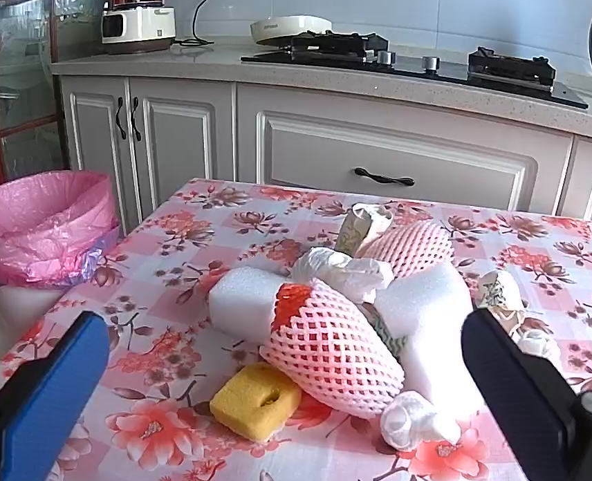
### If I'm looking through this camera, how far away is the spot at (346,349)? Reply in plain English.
The scene depth at the spot at (346,349) is 32.0 centimetres.

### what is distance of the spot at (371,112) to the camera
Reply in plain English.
The range from the camera to the spot at (371,112) is 82.1 centimetres.

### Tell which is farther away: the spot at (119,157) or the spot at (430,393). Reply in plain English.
Comparing how far the spot at (119,157) and the spot at (430,393) are from the camera, the farther is the spot at (119,157).

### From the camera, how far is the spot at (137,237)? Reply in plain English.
The distance between the lens and the spot at (137,237) is 60.1 centimetres.

